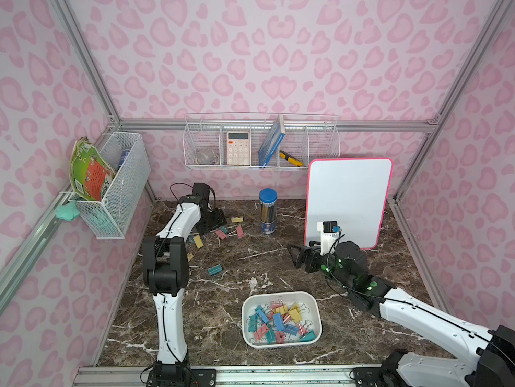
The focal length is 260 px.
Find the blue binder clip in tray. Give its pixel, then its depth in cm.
(262, 316), 85.0 cm
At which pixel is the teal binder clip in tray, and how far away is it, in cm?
(253, 319), 85.2 cm
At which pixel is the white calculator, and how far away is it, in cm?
(238, 141), 95.6 cm
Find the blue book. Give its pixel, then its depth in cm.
(276, 135), 87.9 cm
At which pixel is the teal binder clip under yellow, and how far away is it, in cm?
(217, 269), 97.5 cm
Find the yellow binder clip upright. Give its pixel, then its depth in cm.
(197, 239), 104.7 cm
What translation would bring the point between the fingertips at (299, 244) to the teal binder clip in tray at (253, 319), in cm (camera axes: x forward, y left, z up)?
6.8, 14.2, -25.4
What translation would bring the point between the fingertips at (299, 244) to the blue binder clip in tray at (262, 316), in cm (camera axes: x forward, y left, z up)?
6.6, 11.1, -24.3
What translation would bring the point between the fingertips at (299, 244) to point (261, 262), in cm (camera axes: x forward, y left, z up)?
22.6, 11.4, -9.3
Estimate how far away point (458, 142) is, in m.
0.912
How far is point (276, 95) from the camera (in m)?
0.914
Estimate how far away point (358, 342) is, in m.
0.824
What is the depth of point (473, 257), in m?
0.847
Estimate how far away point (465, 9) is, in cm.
72.5
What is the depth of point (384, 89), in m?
0.901
